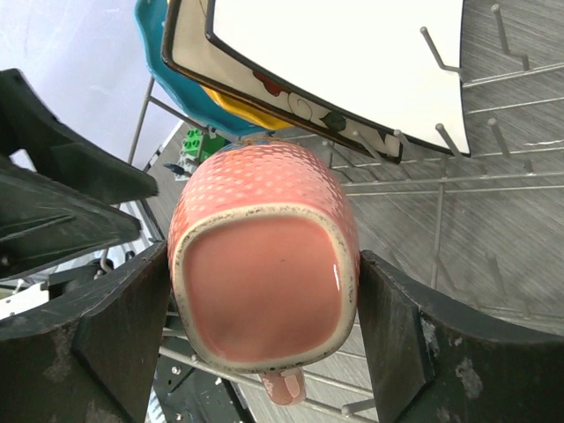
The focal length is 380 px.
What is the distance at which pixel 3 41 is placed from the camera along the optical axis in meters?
0.485

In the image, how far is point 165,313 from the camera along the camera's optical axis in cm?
13.6

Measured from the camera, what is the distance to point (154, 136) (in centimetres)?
68.6

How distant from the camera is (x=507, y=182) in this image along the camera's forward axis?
31.7 cm

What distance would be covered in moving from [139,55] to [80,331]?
605mm

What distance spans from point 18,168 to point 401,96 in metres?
0.245

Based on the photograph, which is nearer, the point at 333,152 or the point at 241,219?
the point at 241,219

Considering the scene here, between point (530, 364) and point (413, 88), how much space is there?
26.6 centimetres

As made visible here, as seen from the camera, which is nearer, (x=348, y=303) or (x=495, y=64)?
(x=348, y=303)

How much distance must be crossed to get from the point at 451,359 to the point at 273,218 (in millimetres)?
53

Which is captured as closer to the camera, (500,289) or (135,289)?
(135,289)

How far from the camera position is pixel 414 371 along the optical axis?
89 millimetres

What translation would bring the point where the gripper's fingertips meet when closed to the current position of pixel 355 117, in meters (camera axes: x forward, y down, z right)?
(0.102, -0.079, 0.056)

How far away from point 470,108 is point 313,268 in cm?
31.3

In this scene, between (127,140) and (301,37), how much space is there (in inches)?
20.48

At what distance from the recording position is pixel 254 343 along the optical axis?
107 mm

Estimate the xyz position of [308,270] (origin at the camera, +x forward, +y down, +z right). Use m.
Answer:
(0.105, 0.016, 0.007)

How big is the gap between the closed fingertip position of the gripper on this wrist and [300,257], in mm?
47

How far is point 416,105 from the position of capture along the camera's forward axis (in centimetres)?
28.1

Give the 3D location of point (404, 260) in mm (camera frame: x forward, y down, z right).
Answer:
(351, 45, 111)

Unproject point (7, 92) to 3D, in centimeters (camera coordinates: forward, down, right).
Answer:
(23.1, -7.4, -17.2)

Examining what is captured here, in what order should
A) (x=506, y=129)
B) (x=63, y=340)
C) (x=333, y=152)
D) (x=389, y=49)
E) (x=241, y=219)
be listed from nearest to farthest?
(x=63, y=340) < (x=241, y=219) < (x=389, y=49) < (x=506, y=129) < (x=333, y=152)

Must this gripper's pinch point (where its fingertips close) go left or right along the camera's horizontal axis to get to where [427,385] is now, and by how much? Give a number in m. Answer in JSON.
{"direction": "right", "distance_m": 0.039}

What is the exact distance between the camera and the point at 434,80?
0.298m

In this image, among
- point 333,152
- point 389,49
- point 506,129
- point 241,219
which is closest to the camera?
point 241,219

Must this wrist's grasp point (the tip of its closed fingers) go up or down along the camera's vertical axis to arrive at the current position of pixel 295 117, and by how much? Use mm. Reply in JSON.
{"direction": "up", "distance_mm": 84}

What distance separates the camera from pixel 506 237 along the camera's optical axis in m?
0.308
